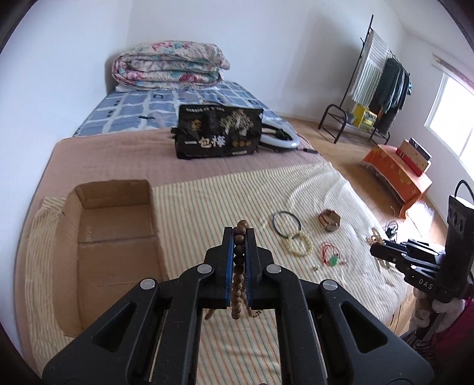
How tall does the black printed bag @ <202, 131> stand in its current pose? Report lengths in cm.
13.2

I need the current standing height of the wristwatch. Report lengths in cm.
1.7

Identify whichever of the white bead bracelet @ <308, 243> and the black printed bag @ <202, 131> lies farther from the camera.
black printed bag

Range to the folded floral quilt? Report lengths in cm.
87.2

